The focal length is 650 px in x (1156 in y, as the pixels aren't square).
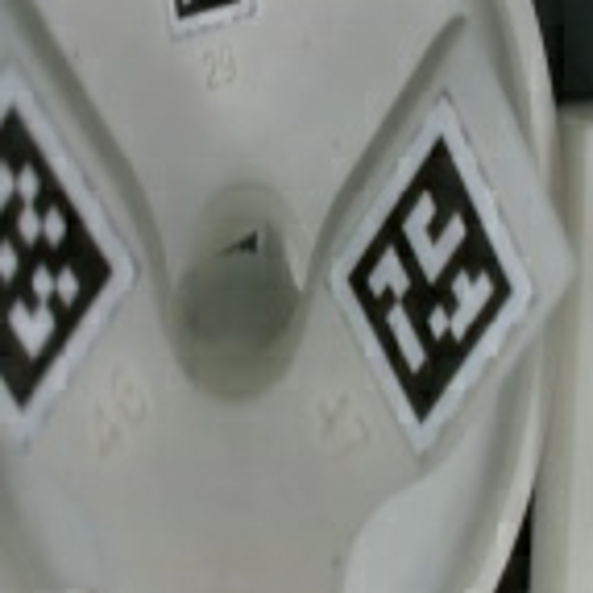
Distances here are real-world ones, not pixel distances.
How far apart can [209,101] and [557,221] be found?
128 mm

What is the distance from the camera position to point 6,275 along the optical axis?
0.101 m

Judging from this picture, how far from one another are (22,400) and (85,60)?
113 mm

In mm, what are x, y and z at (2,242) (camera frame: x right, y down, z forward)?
(-43, -4, 100)

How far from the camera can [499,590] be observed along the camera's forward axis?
0.241 m

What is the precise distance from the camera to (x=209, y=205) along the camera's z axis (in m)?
0.212

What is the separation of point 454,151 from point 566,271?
0.022 meters

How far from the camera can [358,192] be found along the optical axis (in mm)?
102

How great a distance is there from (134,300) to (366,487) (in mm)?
41

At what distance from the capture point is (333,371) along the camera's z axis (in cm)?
10.6

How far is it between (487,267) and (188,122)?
4.94 inches

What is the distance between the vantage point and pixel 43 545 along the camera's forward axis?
0.747 feet

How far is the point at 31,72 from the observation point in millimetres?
97

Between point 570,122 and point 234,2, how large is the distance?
10.5cm

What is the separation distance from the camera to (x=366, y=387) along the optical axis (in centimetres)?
10.7

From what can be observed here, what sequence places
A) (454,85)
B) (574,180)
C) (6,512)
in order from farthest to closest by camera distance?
1. (6,512)
2. (574,180)
3. (454,85)

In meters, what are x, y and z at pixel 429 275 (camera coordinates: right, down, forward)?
(0.021, -0.002, 0.104)

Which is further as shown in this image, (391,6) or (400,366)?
(391,6)

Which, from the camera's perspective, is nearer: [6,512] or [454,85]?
[454,85]

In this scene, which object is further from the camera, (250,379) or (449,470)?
(449,470)

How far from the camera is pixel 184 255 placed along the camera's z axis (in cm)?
21.4

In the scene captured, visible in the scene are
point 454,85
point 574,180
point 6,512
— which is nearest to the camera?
point 454,85

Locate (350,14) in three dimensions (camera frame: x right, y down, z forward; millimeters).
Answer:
(17, -49, 204)
